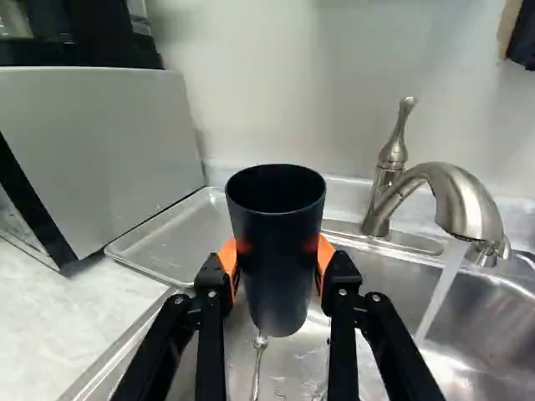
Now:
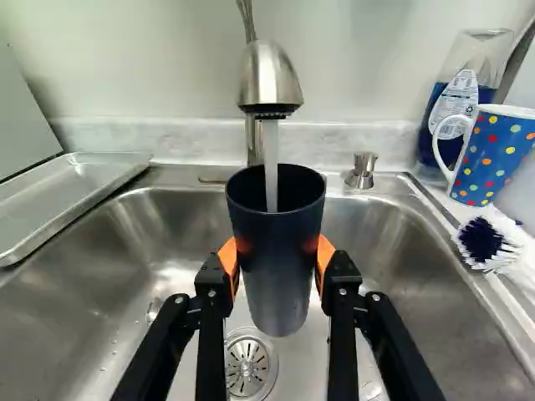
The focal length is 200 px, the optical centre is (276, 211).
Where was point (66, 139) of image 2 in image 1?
[209, 175]
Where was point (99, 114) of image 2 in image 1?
[236, 159]
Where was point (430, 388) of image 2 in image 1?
on the gripper
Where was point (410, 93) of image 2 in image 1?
out of view
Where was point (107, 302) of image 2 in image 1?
[233, 319]
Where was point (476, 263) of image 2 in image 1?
out of view
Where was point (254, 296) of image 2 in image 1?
moved
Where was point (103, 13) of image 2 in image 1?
[263, 91]
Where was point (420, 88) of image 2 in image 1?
out of view
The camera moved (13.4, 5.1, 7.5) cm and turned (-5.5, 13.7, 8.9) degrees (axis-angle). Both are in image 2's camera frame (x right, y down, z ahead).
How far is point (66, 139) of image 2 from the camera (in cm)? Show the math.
Same point in image 1: (209, 175)
Lens distortion: too large to triangulate
Depth ≈ 47.4 cm
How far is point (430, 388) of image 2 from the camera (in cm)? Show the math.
Same point in image 1: it moves with the camera, so can't triangulate
Depth ≈ 7.7 cm
